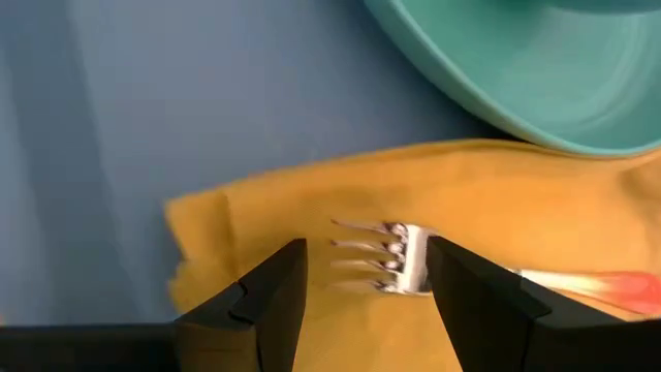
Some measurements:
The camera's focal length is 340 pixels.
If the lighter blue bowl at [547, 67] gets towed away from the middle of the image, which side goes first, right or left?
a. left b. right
b

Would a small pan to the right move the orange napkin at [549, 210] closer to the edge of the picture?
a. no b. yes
a

